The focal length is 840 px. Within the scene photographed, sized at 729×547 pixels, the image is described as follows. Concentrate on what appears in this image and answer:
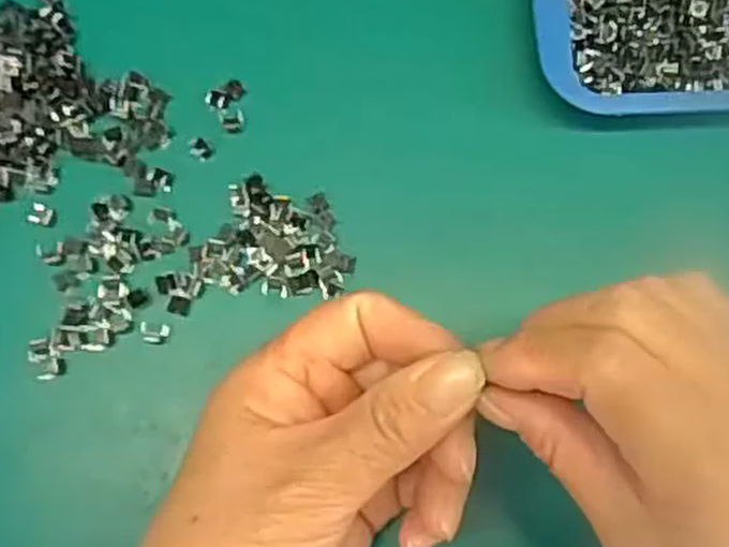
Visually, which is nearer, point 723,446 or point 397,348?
point 723,446

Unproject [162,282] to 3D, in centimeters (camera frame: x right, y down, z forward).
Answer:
(-6.9, 0.4, 32.2)

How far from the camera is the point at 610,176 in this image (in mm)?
360

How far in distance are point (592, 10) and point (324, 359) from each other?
174 millimetres

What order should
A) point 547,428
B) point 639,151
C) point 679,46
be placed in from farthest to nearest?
point 639,151 > point 679,46 > point 547,428

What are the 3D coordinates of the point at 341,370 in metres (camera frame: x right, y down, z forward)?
(-0.006, 0.028, 0.247)

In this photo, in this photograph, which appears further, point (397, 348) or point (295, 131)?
point (295, 131)

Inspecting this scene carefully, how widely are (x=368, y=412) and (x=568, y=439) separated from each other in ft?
0.177

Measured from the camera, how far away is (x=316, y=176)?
348 millimetres

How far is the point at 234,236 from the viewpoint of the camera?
12.73 inches

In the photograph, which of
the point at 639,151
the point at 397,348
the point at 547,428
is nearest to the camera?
the point at 547,428

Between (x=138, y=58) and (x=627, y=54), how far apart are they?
182 mm

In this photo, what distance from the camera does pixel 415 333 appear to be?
0.244m

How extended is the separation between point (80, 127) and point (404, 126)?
11.9cm

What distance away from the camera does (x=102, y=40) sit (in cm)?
33.9

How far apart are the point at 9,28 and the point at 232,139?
84 millimetres

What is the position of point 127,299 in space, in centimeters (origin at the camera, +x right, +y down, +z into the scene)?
(-8.1, 1.0, 32.2)

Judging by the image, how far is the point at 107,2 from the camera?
34.1 cm

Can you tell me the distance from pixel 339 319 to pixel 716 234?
0.189 metres

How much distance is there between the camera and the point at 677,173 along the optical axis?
351mm

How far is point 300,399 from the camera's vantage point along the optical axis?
24.1 centimetres

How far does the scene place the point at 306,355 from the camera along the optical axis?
24.3cm
